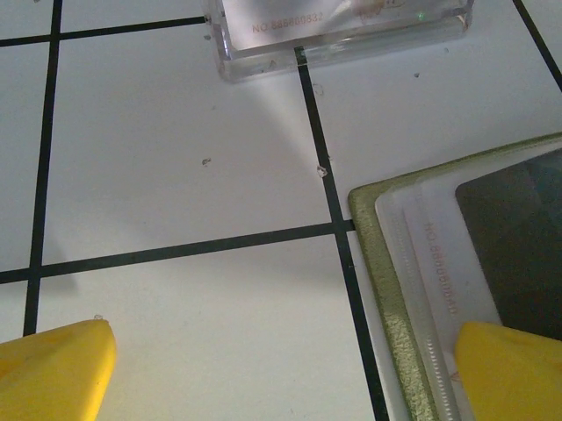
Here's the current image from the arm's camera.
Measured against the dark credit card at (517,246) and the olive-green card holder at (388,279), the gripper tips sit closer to the olive-green card holder.
